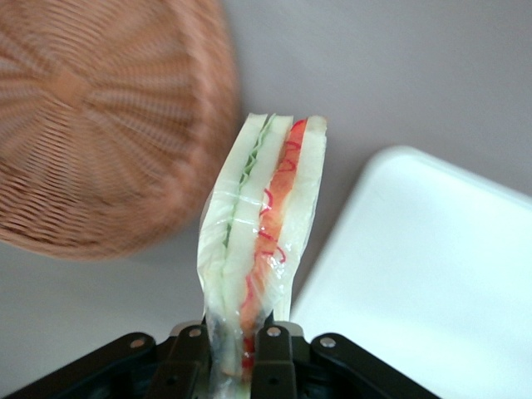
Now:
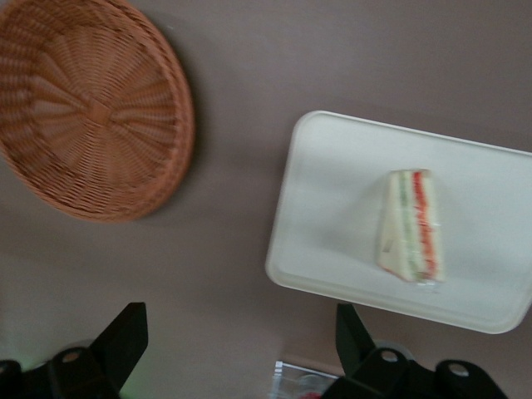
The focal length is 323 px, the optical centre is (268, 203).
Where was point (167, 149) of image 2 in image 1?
[171, 160]
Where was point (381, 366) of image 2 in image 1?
on the gripper
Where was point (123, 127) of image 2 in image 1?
[105, 116]
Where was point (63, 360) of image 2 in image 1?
on the gripper
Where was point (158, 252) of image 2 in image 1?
[129, 293]
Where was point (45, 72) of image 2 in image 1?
out of view
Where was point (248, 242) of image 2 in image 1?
hidden
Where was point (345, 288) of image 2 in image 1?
hidden
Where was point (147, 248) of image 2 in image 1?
[114, 286]
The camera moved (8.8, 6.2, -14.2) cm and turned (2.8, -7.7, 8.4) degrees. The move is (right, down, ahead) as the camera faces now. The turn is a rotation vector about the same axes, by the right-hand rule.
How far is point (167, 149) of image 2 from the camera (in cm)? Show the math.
Same point in image 1: (171, 160)
Lens distortion: small
Corrected for the turn = (171, 160) rotated by (-2.8, 7.7, -8.4) degrees = (213, 188)
Disparity in x = 213 - 167 = 46 px
Pixels from centre = 213 - 268 = -55 px
Depth = (focal length · move right - pixels from centre · move ahead) / disparity = (323 · 8.8 - (-55) · (-14.2)) / 46 = (2842.4 - 781) / 46 = 2061.4 / 46 = 44.8 cm
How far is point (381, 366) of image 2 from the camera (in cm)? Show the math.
Same point in image 1: it moves with the camera, so can't triangulate
Estimated depth ≈ 9.8 cm
